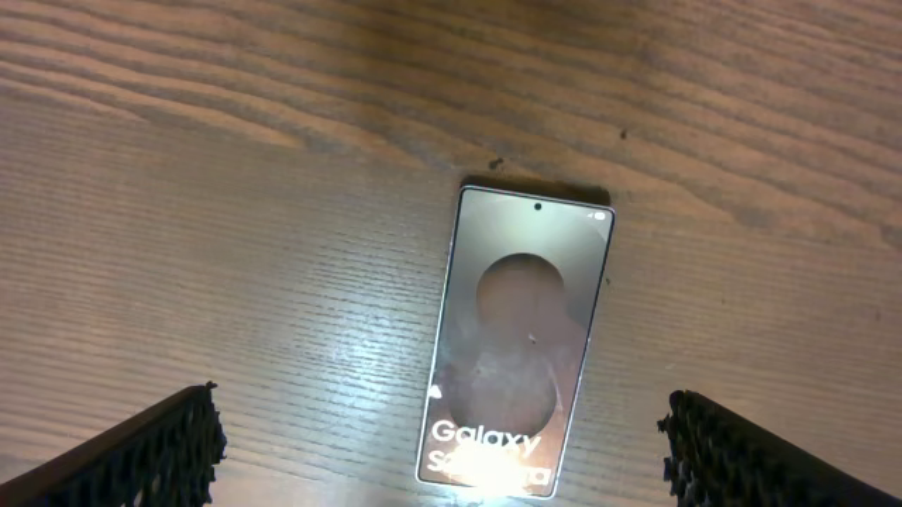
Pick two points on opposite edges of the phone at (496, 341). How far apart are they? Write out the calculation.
Actual size ≈ 7.6 cm
Opposite edges: (437, 331), (583, 356)
Size in pixels = √((583 - 437)² + (356 - 331)²) = 148 px
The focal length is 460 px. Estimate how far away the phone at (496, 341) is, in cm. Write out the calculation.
Depth = focal length · actual size / size in pixels = 460 · 7.6 / 148 = 23.6 cm
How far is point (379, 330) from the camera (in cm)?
24.0
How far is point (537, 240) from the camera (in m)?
0.224
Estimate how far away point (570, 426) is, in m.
0.242
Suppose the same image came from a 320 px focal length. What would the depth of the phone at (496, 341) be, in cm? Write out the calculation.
Depth = focal length · actual size / size in pixels = 320 · 7.6 / 148 = 16.4 cm
